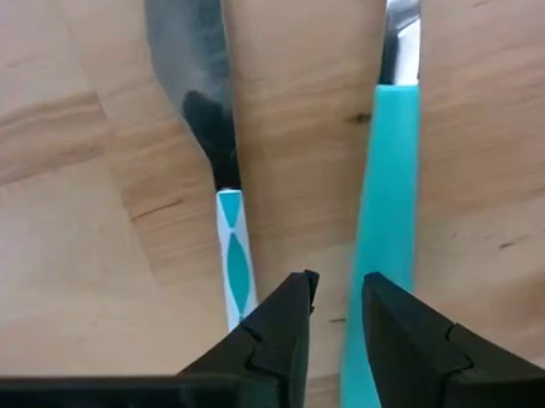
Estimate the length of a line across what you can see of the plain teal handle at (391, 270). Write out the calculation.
Physical size ≈ 1.6 cm
Edges: (354, 266), (412, 273)
Size in the image = √((412 - 354)² + (273 - 266)²) = 58 px
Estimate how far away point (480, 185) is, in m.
0.11
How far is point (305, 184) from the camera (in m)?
0.11
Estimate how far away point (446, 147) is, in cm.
10.9
